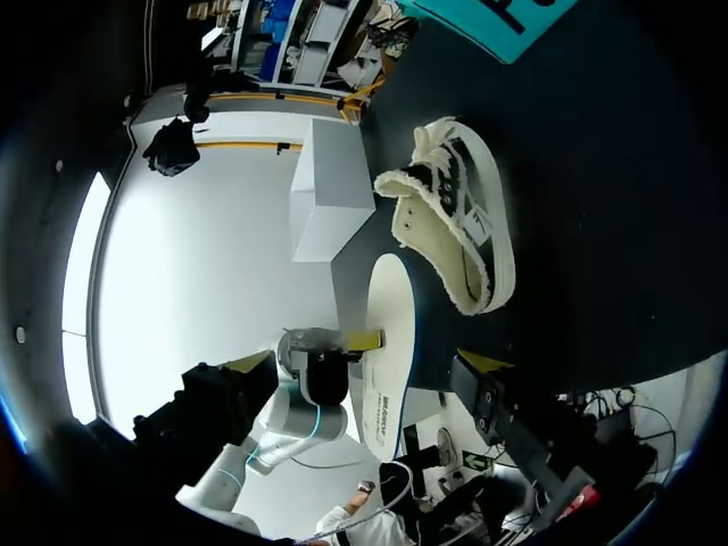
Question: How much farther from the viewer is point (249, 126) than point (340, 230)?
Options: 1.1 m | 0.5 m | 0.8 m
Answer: 1.1 m

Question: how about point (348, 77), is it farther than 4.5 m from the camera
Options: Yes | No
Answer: No

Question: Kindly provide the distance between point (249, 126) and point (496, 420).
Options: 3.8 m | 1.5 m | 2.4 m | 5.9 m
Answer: 2.4 m

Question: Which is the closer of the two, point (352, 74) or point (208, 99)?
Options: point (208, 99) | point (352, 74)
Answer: point (208, 99)

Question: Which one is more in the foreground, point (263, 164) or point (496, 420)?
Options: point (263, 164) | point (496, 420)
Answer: point (496, 420)

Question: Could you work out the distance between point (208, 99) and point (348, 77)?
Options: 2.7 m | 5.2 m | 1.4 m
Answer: 1.4 m

